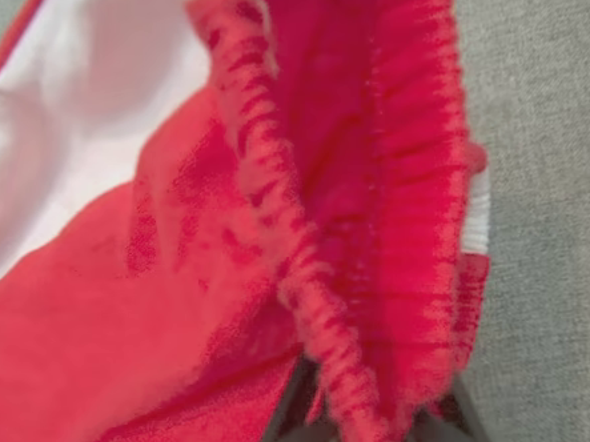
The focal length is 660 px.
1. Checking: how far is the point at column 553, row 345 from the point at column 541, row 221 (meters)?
0.032 m
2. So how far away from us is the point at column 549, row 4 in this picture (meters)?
0.185 m
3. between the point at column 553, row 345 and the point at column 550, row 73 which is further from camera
the point at column 550, row 73
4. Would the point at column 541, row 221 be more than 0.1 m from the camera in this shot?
yep
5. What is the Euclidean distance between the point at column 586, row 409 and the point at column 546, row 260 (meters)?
0.037 m
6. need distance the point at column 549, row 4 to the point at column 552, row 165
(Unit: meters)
0.051 m
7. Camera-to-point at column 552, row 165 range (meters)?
0.166 m
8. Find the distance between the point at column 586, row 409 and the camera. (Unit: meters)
0.142 m
